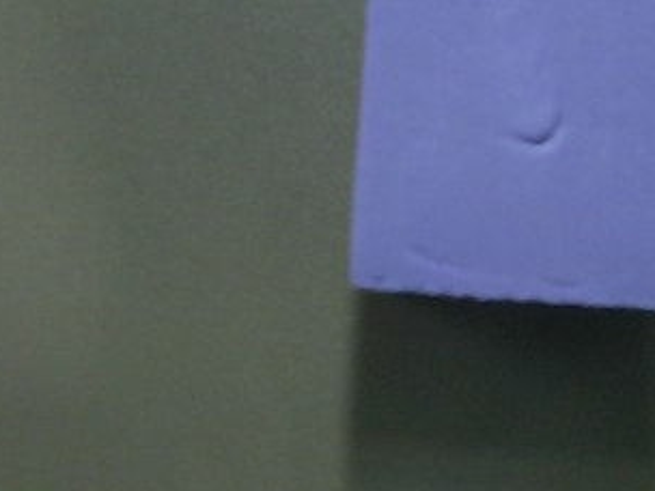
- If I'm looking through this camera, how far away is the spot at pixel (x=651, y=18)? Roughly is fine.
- 116 millimeters
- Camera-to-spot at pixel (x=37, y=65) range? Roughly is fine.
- 183 millimeters
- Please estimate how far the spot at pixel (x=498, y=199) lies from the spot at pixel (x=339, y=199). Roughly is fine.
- 64 millimeters
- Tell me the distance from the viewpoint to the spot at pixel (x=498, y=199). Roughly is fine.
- 117 millimeters
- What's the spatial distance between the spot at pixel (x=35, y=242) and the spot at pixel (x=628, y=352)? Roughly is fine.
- 107 millimeters
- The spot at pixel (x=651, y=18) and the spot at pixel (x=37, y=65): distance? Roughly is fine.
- 111 millimeters
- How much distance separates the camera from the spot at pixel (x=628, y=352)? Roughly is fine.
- 173 millimeters
